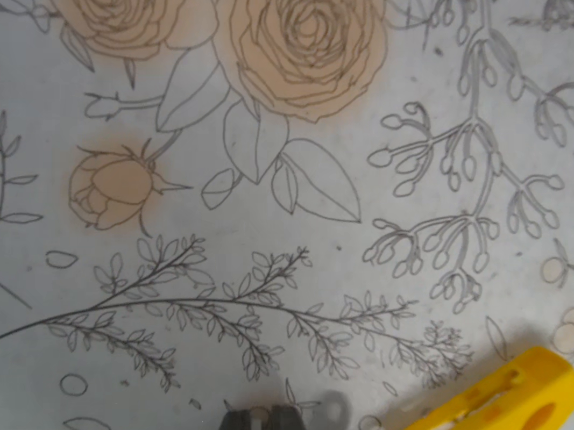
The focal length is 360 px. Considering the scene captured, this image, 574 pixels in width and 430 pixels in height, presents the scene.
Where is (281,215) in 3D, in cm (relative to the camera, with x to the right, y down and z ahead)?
(-0.2, 0.0, 8.8)

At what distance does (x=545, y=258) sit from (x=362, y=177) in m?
0.05

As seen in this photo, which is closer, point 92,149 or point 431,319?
point 92,149

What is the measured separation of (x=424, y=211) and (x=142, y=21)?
0.08 m

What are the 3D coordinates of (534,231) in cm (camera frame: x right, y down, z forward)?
(6.3, 0.4, 10.0)

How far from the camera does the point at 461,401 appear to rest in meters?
0.10

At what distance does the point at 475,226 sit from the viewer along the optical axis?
97mm

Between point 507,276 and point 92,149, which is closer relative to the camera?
point 92,149

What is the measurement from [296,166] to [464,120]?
42 millimetres

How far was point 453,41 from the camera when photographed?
0.291 ft

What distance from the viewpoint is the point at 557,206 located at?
10.0cm

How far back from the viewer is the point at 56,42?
7.3 centimetres

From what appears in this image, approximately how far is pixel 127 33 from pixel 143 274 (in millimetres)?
51

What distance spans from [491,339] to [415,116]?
0.197ft

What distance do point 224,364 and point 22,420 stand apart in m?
0.05

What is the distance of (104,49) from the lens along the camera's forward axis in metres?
0.07

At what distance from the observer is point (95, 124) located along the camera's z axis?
3.04 inches

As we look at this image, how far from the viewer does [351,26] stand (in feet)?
0.28

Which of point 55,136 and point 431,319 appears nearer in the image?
point 55,136

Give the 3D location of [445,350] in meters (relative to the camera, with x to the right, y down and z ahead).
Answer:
(0.042, 0.034, 0.101)

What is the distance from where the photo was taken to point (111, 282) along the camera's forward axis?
0.273 ft
